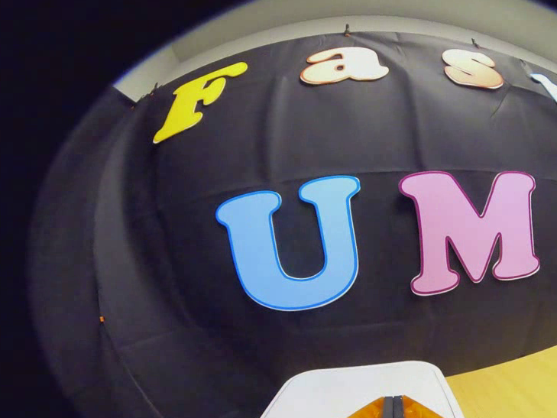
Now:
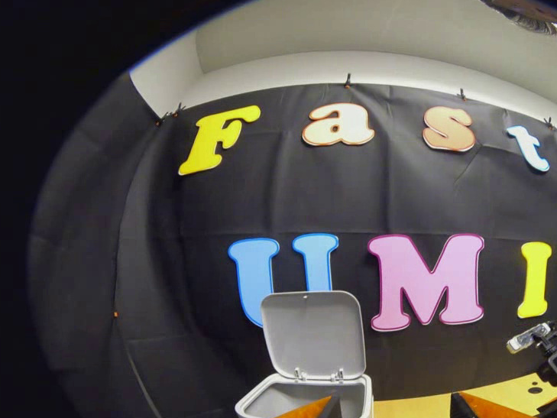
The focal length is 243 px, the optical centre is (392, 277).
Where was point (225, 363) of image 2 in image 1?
[232, 355]
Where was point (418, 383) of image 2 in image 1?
[466, 356]
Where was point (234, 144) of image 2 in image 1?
[217, 98]
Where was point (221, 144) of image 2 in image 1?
[201, 102]
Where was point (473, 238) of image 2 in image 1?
[523, 177]
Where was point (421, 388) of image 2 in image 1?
[469, 362]
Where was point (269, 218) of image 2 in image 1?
[266, 167]
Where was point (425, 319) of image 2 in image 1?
[477, 276]
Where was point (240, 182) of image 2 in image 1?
[226, 132]
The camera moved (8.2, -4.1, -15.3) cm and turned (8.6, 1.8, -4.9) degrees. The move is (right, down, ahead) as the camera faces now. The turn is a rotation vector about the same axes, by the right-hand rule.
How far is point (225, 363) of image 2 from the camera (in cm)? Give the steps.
Match in image 1: (232, 355)
Lens distortion: too large to triangulate
Estimated depth ≈ 63.8 cm
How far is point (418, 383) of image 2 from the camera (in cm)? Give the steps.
Match in image 1: (466, 356)
Lens distortion: too large to triangulate
Estimated depth ≈ 75.6 cm
